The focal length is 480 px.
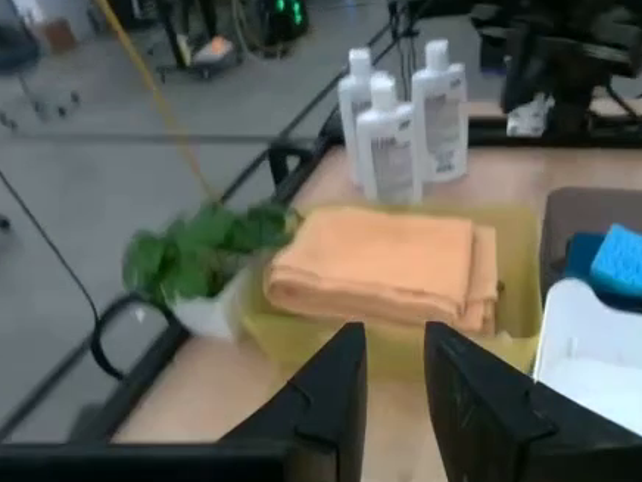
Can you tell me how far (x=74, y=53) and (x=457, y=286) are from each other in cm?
611.9

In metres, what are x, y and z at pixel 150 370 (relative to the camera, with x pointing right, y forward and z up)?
(-0.159, 0.451, -0.122)

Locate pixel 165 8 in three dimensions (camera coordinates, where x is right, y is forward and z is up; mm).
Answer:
(-1306, 4128, 1962)

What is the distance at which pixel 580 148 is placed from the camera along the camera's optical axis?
25.65 inches

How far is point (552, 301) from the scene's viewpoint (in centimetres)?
34.2

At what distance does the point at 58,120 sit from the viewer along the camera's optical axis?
4070 millimetres

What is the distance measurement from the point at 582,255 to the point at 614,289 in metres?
0.052

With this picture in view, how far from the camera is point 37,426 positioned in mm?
1546

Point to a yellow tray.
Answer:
(314, 338)

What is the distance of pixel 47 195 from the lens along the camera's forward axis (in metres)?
2.944

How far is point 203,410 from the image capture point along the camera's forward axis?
41.9 cm

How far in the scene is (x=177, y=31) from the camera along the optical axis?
420.7 centimetres

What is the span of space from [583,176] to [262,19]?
174.46 inches

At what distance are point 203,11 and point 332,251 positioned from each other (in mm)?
4424

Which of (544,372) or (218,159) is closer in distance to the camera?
(544,372)

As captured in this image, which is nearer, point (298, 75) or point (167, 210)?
point (167, 210)

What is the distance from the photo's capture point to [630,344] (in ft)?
1.155

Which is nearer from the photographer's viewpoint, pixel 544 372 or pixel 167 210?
pixel 544 372
